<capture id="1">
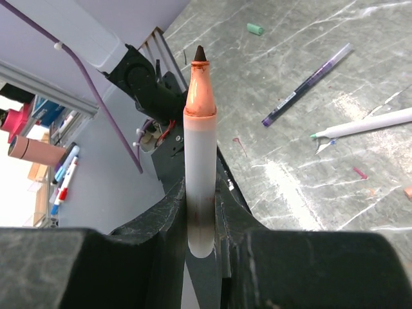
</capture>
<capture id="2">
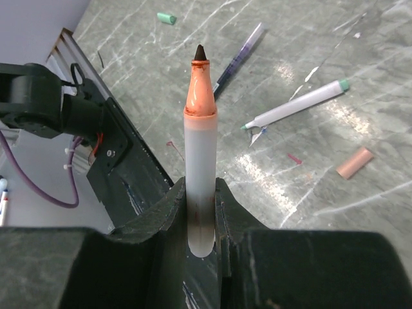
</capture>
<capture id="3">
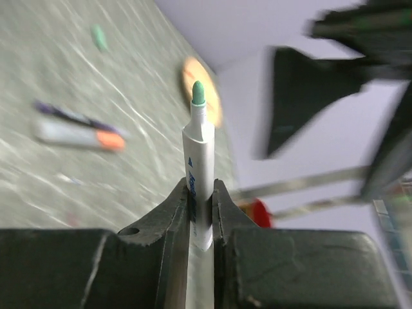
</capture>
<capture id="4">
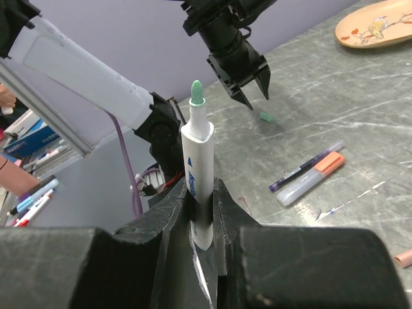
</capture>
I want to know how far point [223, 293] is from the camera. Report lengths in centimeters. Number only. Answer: 6.2
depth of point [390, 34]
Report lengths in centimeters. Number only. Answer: 53.9
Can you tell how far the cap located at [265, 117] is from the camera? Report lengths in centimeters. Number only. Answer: 52.6
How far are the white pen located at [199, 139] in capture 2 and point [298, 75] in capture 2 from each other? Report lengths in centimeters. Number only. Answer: 20.0
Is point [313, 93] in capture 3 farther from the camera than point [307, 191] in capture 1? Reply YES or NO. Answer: NO
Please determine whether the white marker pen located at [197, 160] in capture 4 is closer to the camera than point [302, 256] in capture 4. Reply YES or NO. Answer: NO
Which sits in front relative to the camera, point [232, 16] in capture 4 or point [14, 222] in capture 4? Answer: point [232, 16] in capture 4
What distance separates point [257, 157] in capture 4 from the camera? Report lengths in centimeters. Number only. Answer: 46.6
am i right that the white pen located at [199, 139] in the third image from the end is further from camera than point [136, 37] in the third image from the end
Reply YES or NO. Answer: NO
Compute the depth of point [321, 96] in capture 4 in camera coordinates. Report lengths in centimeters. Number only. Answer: 50.8
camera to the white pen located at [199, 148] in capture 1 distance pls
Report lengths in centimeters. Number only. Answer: 10.6
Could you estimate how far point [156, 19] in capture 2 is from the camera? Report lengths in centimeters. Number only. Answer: 40.3
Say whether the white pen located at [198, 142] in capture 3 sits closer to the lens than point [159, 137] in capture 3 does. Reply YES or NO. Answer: YES
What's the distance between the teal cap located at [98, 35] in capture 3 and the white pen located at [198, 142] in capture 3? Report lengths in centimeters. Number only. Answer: 41.7
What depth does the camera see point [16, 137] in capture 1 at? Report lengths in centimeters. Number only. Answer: 69.5
